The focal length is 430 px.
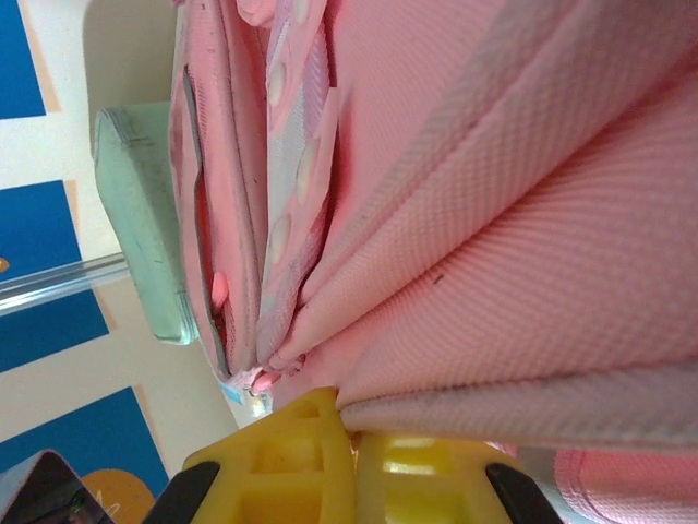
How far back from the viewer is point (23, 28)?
0.41m

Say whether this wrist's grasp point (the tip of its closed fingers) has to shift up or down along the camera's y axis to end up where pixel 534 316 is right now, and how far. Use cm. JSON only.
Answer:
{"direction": "up", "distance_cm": 2.5}

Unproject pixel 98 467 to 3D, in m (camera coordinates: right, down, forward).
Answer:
(-0.411, 0.340, 0.702)

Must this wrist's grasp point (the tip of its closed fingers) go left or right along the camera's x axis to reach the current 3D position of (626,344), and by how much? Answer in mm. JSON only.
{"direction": "right", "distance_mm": 35}

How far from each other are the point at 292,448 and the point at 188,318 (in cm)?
38.3

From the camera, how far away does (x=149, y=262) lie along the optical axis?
0.45m

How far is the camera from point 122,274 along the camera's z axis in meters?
0.84

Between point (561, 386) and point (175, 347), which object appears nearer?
point (561, 386)

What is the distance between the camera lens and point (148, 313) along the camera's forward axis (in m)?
0.57

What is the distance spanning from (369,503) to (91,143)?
64.8 cm

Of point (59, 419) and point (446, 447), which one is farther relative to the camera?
point (59, 419)

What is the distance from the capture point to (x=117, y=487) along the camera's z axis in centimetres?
70.0

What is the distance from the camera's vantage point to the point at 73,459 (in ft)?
2.28

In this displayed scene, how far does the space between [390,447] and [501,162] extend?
50 millimetres

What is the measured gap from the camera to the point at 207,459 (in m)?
0.07

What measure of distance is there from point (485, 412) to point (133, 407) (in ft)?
2.73

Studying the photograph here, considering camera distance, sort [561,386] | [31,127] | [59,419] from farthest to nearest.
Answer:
[59,419] → [31,127] → [561,386]

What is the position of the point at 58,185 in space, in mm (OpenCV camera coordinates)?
(-412, -110, 605)

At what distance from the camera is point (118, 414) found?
745 millimetres

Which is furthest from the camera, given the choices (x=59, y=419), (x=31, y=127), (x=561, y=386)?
(x=59, y=419)

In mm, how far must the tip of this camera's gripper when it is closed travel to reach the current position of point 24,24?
511

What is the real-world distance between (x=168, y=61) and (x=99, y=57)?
0.07m

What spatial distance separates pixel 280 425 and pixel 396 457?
2.1 cm

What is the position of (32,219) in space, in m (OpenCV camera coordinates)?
(-0.476, -0.064, 0.641)

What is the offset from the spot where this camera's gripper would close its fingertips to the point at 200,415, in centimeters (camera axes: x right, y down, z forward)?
(-27.4, 25.1, 69.8)

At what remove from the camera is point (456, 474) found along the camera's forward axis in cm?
6.2

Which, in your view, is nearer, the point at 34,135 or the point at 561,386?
the point at 561,386
